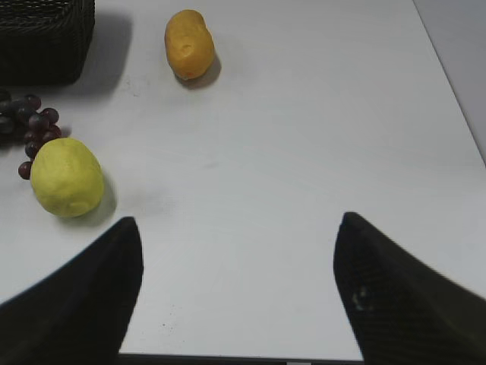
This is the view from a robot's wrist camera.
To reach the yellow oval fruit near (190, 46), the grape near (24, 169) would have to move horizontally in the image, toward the right.
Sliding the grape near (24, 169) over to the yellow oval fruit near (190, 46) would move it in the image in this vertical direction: up.
